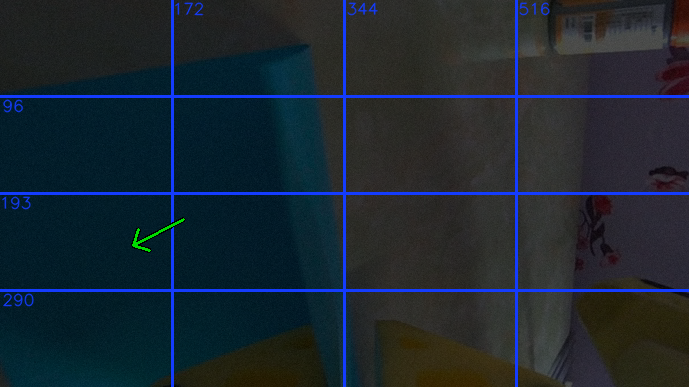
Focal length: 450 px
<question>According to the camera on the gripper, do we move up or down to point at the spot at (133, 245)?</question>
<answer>Up</answer>
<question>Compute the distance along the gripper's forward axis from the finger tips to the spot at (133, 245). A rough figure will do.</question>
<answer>Around 8 mm</answer>
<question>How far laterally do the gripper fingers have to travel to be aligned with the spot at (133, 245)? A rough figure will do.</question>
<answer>Left: 49 mm</answer>
